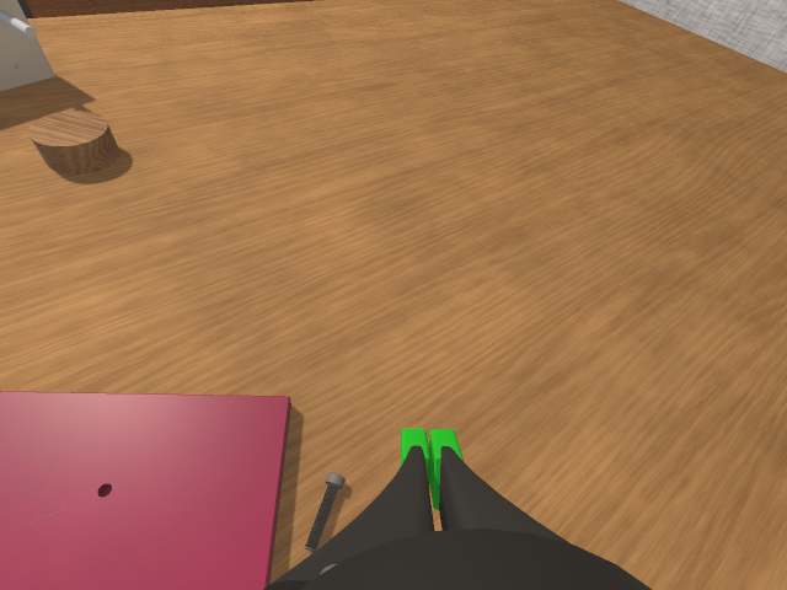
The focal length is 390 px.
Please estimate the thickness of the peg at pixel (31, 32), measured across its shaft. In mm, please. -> 7
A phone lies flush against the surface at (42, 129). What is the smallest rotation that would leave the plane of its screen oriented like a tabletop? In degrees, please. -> 0
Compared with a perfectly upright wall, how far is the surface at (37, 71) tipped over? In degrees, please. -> 0
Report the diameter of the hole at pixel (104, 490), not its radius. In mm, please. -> 5
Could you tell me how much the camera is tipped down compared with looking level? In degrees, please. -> 51
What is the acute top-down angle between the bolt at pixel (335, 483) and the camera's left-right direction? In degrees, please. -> 73
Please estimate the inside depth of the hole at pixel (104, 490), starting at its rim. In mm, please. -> 5
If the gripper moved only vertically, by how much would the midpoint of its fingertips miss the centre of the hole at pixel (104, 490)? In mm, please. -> 111
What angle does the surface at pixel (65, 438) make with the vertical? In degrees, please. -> 90
